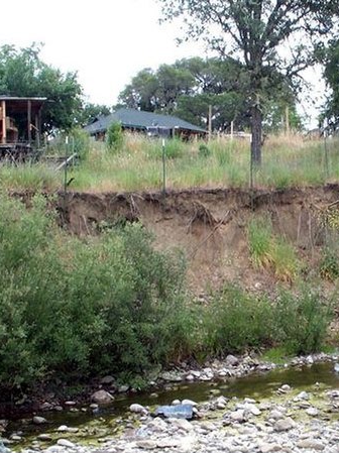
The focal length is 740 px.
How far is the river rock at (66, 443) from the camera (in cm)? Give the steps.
Edge pixels: (56, 441), (76, 446)
Physical size ≈ 26.7 cm
Size in pixels = √((76 - 56)² + (446 - 441)²) = 21 px
Distance = focal length × physical size / size in pixels = 740 × 26.7 / 21 = 940.9 cm
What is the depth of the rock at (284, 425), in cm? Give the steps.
Edge pixels: (273, 427), (294, 422)
Physical size ≈ 32.0 cm
Size in pixels = √((294 - 273)² + (427 - 422)²) = 22 px
Distance = focal length × physical size / size in pixels = 740 × 32.0 / 22 = 1076.4 cm
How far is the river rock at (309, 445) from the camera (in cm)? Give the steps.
Edge pixels: (297, 443), (324, 446)
Physical size ≈ 36.0 cm
Size in pixels = √((324 - 297)² + (446 - 443)²) = 27 px
Distance = focal length × physical size / size in pixels = 740 × 36.0 / 27 = 986.7 cm
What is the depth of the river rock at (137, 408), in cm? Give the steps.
Edge pixels: (129, 407), (148, 411)
Physical size ≈ 31.3 cm
Size in pixels = √((148 - 129)² + (411 - 407)²) = 19 px
Distance = focal length × physical size / size in pixels = 740 × 31.3 / 19 = 1219.1 cm
